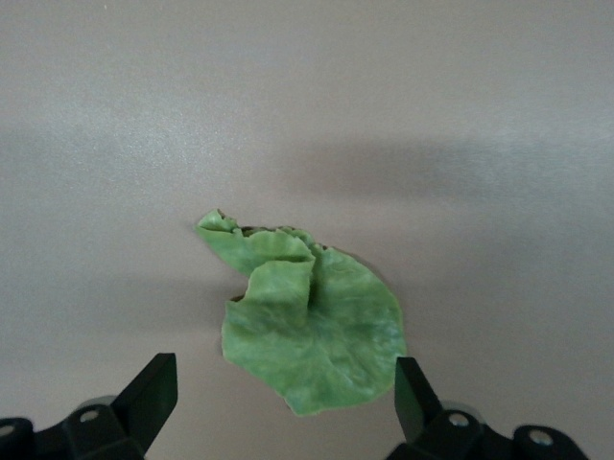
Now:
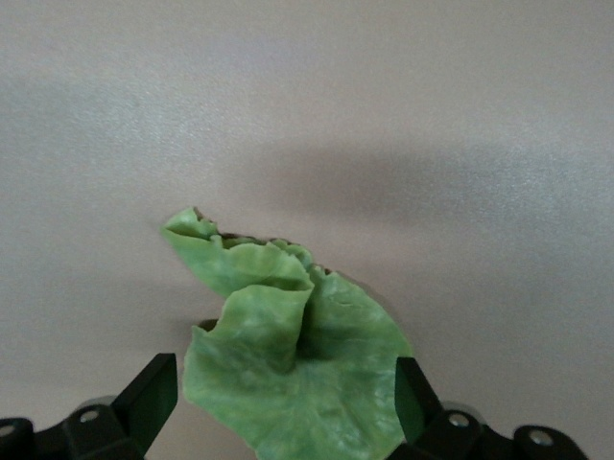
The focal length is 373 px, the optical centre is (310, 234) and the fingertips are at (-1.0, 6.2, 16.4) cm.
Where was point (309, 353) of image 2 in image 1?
[317, 312]
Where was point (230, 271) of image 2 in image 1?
[251, 255]
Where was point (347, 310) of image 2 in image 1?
[343, 275]
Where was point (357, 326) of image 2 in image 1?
[352, 286]
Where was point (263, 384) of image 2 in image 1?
[285, 341]
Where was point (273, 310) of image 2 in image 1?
[287, 279]
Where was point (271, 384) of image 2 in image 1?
[292, 340]
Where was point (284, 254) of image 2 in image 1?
[290, 237]
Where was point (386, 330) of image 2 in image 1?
[375, 288]
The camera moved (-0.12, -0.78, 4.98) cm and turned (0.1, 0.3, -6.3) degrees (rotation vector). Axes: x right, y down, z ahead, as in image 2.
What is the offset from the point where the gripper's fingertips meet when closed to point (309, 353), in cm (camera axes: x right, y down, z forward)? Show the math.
Match in image 1: (317, 312)
Lens distortion: small
Without the rotation = (317, 312) rotated by (-0.1, -0.3, 6.3) degrees = (306, 313)
Disparity in y = 313 - 353 = -40 px
Pixels from centre = 313 - 234 = 79 px
Depth = (focal length · move down - pixels from centre · move ahead) / disparity = (373 · (-0.78) - 79 · 4.98) / (-40) = (-290.94 - 393.42) / (-40) = -684.36 / (-40) = 17.1 cm
Right of the camera = (x - centre x) · depth / focal length = (309 - 310) · 17.1 / 373 = 0.0 cm
Down from the camera = (y - centre y) · depth / focal length = (353 - 234) · 17.1 / 373 = 5.5 cm
From the fingertips = (right, down, depth) - fingertips = (0.0, 5.5, 17.1) - (-1.0, 6.2, 16.4) = (1.0, -0.7, 0.7) cm
Between the fingers? maybe
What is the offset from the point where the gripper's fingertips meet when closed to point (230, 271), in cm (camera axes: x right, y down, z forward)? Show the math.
Match in image 1: (251, 255)
Lens distortion: small
Without the rotation = (251, 255) rotated by (-0.1, -0.3, 6.3) degrees = (247, 249)
Disparity in y = 249 - 271 = -22 px
Pixels from centre = 249 - 234 = 15 px
Depth = (focal length · move down - pixels from centre · move ahead) / disparity = (373 · (-0.78) - 15 · 4.98) / (-22) = (-290.94 - 74.7) / (-22) = -365.64 / (-22) = 16.6 cm
Right of the camera = (x - centre x) · depth / focal length = (230 - 310) · 16.6 / 373 = -3.6 cm
Down from the camera = (y - centre y) · depth / focal length = (271 - 234) · 16.6 / 373 = 1.6 cm
From the fingertips = (right, down, depth) - fingertips = (-3.6, 1.6, 16.6) - (-1.0, 6.2, 16.4) = (-2.6, -4.6, 0.2) cm
Between the fingers? no
